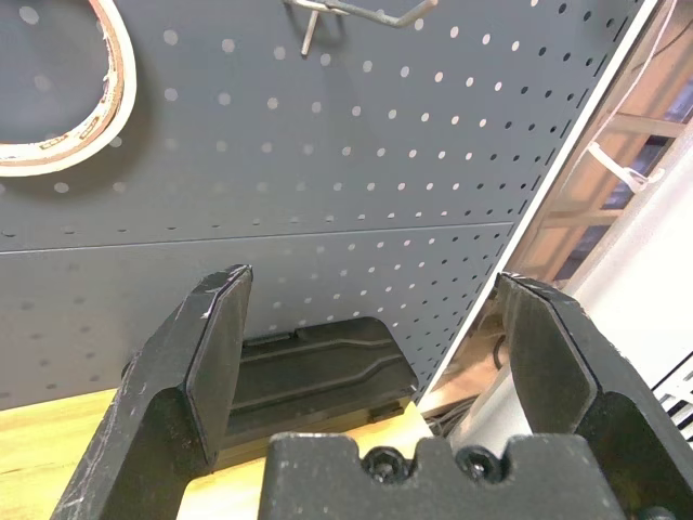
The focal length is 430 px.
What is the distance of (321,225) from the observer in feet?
0.90

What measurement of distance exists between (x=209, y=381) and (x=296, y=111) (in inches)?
6.60

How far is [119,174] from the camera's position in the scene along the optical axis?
20.3 centimetres

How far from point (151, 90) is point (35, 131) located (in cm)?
4.9

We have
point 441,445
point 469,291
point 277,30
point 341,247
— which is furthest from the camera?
point 469,291

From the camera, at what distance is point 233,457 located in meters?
0.25

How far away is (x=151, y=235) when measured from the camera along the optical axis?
0.23 m

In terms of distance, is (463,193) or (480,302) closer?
(463,193)

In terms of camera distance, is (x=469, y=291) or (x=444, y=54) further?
(x=469, y=291)

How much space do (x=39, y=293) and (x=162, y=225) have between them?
0.07m

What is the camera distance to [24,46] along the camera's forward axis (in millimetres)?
159

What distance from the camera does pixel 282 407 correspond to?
0.27 m

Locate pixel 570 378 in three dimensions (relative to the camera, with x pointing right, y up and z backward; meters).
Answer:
(0.046, -0.024, -0.086)

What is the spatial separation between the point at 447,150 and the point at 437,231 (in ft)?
0.22

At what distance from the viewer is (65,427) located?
0.859 ft

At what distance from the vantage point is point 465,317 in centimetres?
41.2

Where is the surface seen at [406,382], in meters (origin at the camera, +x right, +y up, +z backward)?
(0.046, -0.086, -0.298)

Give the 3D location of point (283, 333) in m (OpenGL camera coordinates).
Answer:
(-0.042, -0.055, -0.316)

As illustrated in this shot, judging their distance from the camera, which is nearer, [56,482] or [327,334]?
[56,482]

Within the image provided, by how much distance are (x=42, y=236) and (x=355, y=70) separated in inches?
6.92

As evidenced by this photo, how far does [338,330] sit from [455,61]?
19.9 centimetres

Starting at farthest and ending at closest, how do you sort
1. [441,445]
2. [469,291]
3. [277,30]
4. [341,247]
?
[469,291]
[341,247]
[277,30]
[441,445]

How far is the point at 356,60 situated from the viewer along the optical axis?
0.22 m
